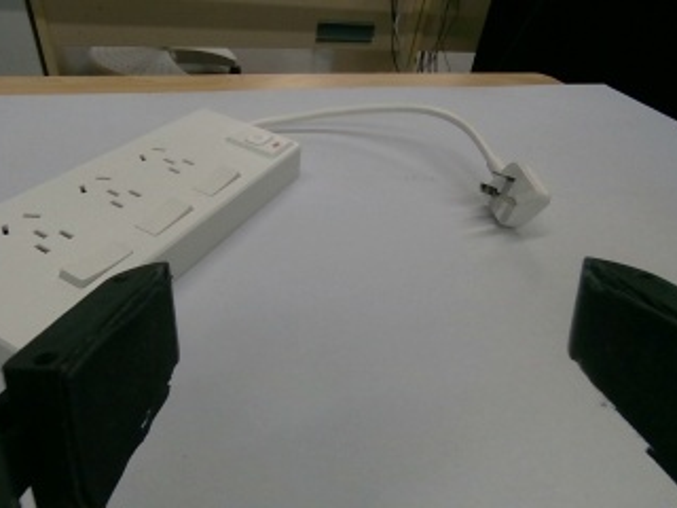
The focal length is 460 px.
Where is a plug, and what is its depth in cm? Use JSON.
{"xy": [521, 197], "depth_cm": 29.9}
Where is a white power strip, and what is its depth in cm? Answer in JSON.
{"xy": [147, 206], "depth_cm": 24.1}
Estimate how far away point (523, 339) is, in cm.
24.0
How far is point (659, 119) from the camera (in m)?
0.554
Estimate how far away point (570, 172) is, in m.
0.405
